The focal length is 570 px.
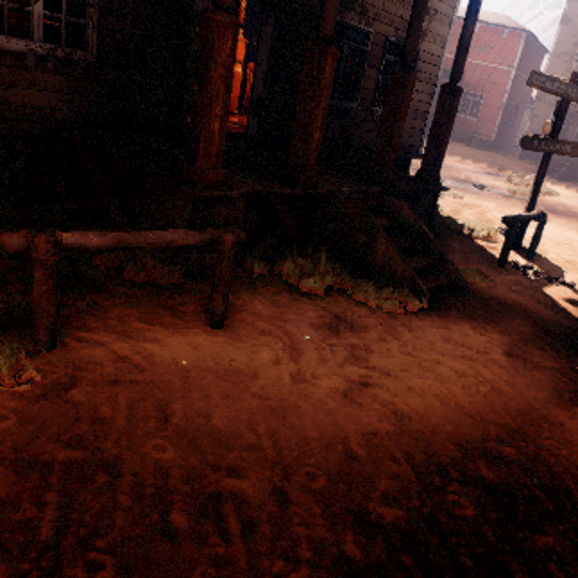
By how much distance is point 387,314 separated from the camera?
666 centimetres

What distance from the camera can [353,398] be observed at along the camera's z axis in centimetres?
469

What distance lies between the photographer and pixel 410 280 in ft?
23.9

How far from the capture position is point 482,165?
90.0ft

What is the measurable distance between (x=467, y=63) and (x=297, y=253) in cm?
3225

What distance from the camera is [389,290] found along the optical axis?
7.14 meters

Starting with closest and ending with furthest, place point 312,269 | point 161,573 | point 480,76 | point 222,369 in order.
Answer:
point 161,573 → point 222,369 → point 312,269 → point 480,76

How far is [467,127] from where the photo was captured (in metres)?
35.9

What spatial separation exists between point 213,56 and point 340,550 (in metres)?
4.80

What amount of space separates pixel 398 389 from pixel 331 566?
221cm

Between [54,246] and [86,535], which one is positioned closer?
[86,535]

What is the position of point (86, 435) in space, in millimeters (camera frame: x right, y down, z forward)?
(-1257, 944, 3730)

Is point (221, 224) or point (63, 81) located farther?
point (63, 81)

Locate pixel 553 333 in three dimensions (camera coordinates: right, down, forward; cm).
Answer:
(347, 59, 710)

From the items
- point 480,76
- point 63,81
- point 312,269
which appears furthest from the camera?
point 480,76

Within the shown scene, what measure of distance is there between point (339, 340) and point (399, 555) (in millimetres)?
2773

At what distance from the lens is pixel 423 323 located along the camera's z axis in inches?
258

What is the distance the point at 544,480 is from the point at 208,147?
4.58m

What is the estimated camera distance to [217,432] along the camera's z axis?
156 inches

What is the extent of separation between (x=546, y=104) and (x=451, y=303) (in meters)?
30.4

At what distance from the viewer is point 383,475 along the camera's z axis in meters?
3.79

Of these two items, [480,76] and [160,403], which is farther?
[480,76]

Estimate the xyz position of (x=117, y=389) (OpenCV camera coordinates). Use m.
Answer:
(-1.22, 0.74, 4.27)
